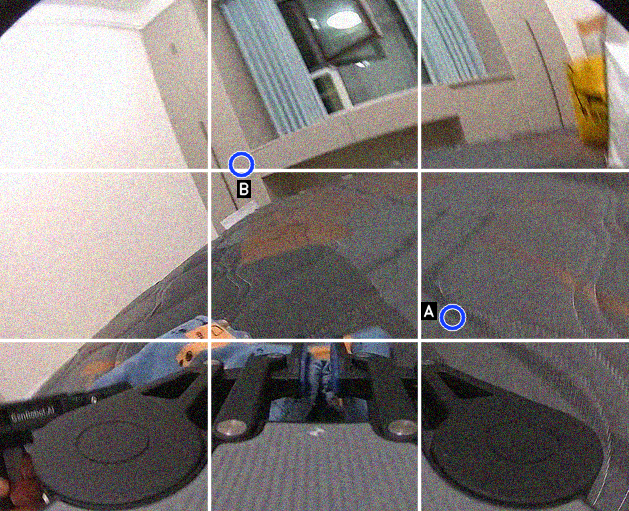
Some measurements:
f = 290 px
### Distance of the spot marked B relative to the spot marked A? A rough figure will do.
194 centimetres

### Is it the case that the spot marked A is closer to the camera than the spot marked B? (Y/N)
Y

